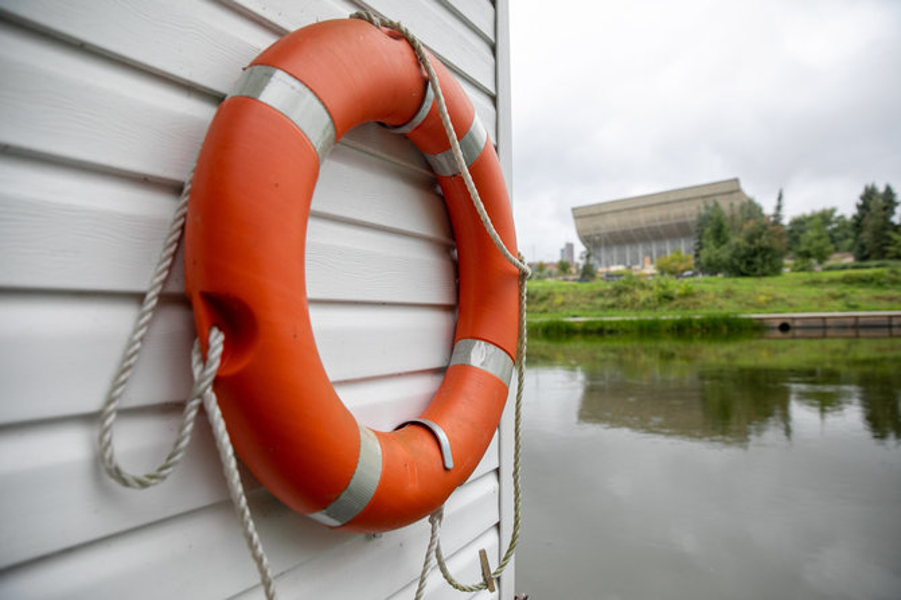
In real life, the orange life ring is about 71.0 centimetres long.
